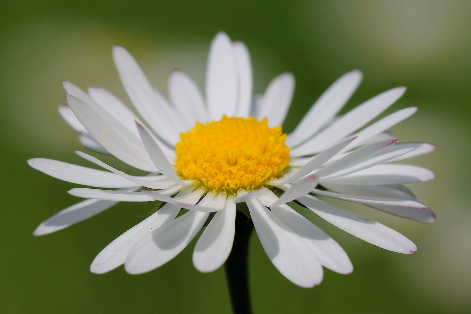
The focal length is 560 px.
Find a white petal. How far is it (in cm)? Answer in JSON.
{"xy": [360, 226], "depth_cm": 3.0}
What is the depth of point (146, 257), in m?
0.027
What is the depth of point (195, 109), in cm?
4.3
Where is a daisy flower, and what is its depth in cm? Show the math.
Location: (237, 168)
Edges: (31, 159), (429, 179)
Size in the image = √((429 - 31)² + (179 - 159)²) = 399 px
Actual size ≈ 2.3 cm
Distance = focal length × actual size / size in the image = 560 × 2.3 / 399 = 3.2 cm
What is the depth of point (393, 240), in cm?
2.9
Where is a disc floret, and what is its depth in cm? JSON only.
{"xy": [233, 153], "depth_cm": 3.3}
